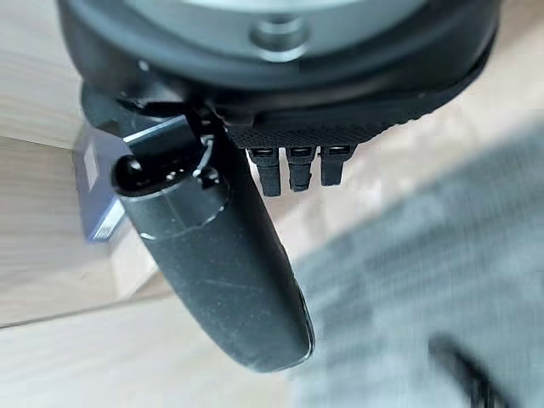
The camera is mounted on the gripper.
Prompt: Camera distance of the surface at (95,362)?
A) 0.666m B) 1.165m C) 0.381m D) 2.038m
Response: C

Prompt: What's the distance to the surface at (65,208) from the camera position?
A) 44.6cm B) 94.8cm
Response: A

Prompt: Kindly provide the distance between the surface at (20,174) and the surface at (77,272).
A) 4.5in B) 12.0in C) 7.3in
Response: C

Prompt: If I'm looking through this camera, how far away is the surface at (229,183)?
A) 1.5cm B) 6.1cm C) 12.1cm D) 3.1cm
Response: B

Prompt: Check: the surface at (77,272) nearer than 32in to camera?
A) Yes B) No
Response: A

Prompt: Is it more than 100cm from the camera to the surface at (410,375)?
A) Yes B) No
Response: B

